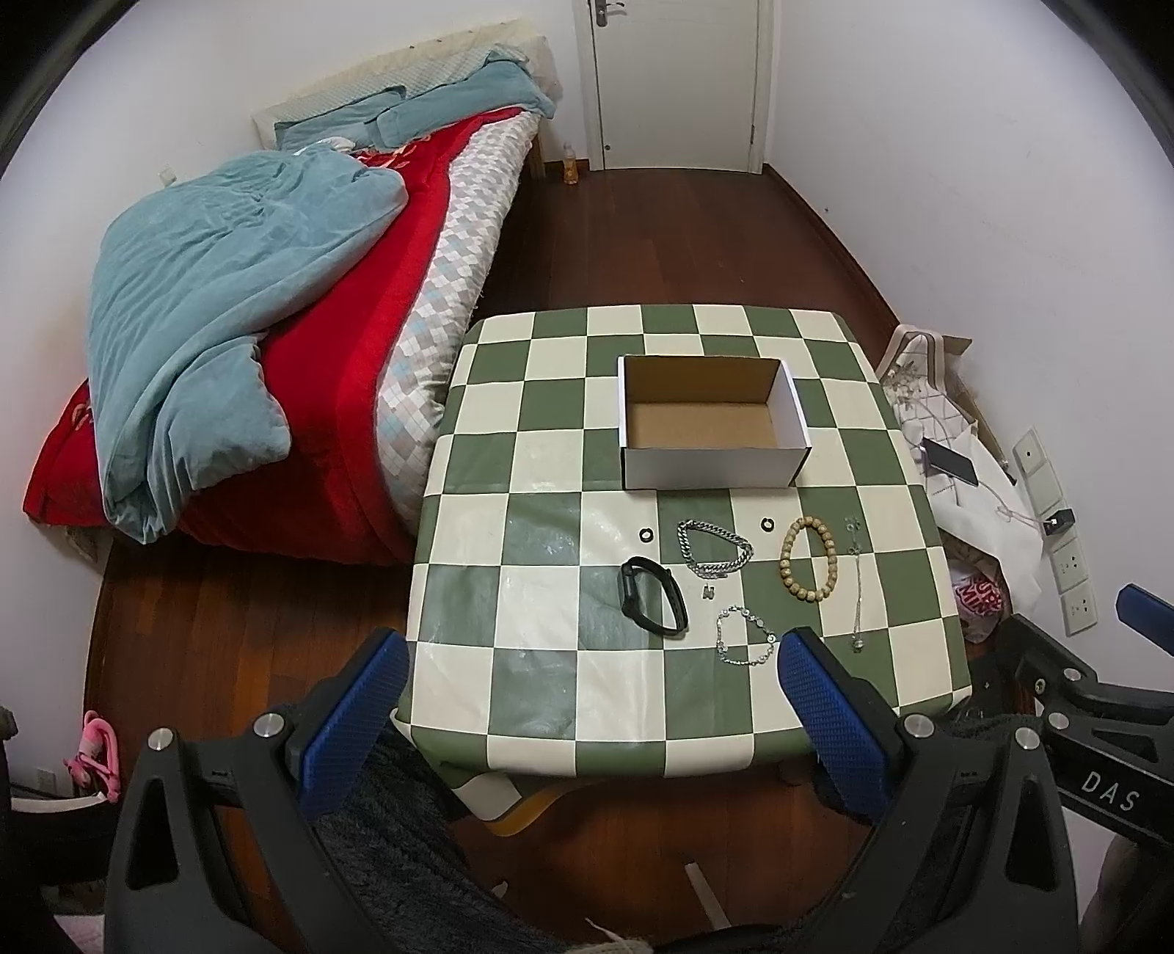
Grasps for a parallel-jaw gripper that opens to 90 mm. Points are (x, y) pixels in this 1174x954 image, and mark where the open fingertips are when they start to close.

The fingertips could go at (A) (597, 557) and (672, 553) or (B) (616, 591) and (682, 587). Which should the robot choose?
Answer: B

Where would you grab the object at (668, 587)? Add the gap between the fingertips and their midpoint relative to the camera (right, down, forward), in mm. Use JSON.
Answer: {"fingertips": [[608, 589], [650, 598]], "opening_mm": 37, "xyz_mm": [34, 84, 387]}

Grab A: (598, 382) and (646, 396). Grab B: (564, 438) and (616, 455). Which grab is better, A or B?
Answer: A

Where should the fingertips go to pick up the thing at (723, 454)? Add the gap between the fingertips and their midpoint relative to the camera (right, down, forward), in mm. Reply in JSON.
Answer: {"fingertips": [[770, 444], [821, 469]], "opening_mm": 57, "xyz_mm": [200, -40, 406]}

